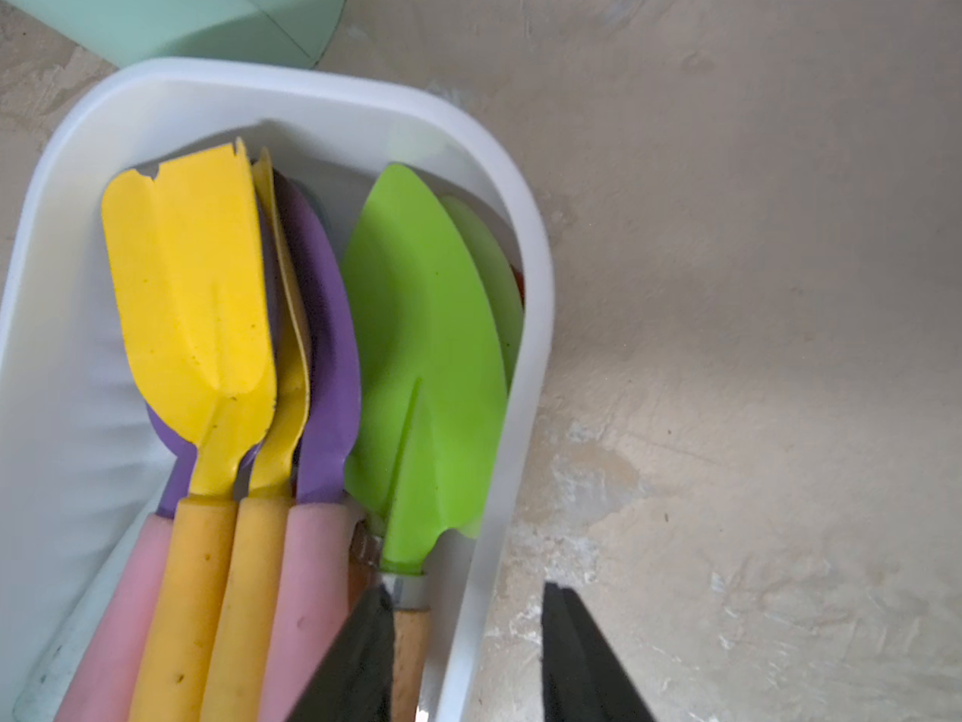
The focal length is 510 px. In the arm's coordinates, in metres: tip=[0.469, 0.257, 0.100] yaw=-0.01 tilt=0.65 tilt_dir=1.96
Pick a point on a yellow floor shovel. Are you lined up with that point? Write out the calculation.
Yellow floor shovel: at (181, 226)
Where the gripper would land if lowered vertically: (489, 590)
Offset right in the image ≈ -0.098 m
Offset up in the image ≈ 0.087 m
Image right, in the arm's axes = (cos(yaw), sin(yaw)) = (cos(-0.01), sin(-0.01)) = (1.000, -0.010)
Image up, in the arm's axes = (-sin(yaw), cos(yaw)) = (0.010, 1.000)
Move = offset right × image right + offset up × image up = -0.098 × (1.000, -0.010) + 0.087 × (0.010, 1.000) = (-0.097, 0.088) m
Goal = tip + move = (0.469, 0.257) + (-0.097, 0.088) = (0.372, 0.345) m
Distance to move = √((-0.097)² + 0.088²) = 0.131 m
Lined up (within 0.02 m)? 0.131 ≥ 0.02, so no
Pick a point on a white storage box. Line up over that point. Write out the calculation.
White storage box: at (65, 460)
Where the gripper would land if lowered vertically: (489, 590)
Offset right in the image ≈ -0.157 m
Offset up in the image ≈ 0.018 m
Image right, in the arm's axes = (cos(yaw), sin(yaw)) = (cos(-0.01), sin(-0.01)) = (1.000, -0.010)
Image up, in the arm's axes = (-sin(yaw), cos(yaw)) = (0.010, 1.000)
Move = offset right × image right + offset up × image up = -0.157 × (1.000, -0.010) + 0.018 × (0.010, 1.000) = (-0.157, 0.020) m
Goal = tip + move = (0.469, 0.257) + (-0.157, 0.020) = (0.312, 0.277) m
Distance to move = √((-0.157)² + 0.020²) = 0.158 m
Already lined up (within 0.02 m)? 0.158 ≥ 0.02, so no
